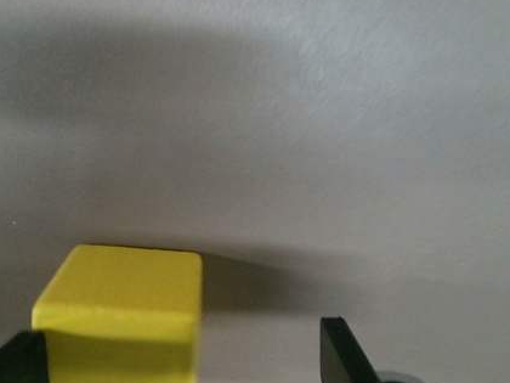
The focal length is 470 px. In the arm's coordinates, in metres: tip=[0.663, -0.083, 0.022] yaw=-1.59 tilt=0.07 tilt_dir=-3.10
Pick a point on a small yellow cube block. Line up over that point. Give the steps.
Small yellow cube block: at (118, 343)
Going straight down, the gripper lands at: (183, 331)
Offset right in the picture ≈ -0.018 m
Offset up in the picture ≈ 0.011 m, ignoring height (the point only appears below the landing spot because of the viewpoint)
Picture right, in the arm's axes = (cos(yaw), sin(yaw)) = (cos(-1.59), sin(-1.59)) = (-0.019, -1.000)
Picture up, in the arm's axes = (-sin(yaw), cos(yaw)) = (1.000, -0.019)
Move = offset right * picture right + offset up * picture up = -0.018 * (-0.019, -1.000) + 0.011 * (1.000, -0.019) = (0.011, 0.018) m
Target = tip + move = (0.663, -0.083) + (0.011, 0.018) = (0.674, -0.065) m
Distance to move = sqrt(0.011^2 + 0.018^2) = 0.021 m
Lined up before the move (within 0.02 m)? 0.021 >= 0.02, so no
